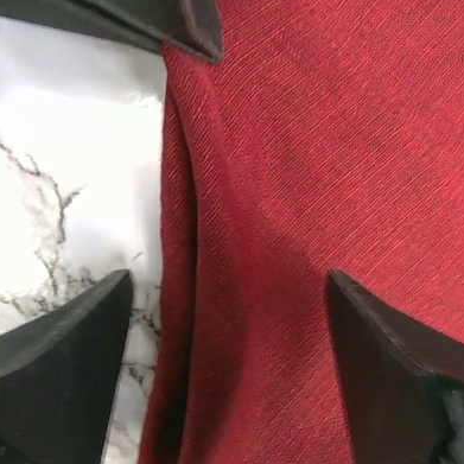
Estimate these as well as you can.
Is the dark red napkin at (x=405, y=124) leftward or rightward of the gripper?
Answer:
right
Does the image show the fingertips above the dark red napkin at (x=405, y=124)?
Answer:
no
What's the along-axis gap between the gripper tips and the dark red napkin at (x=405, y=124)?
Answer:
about 5.3cm
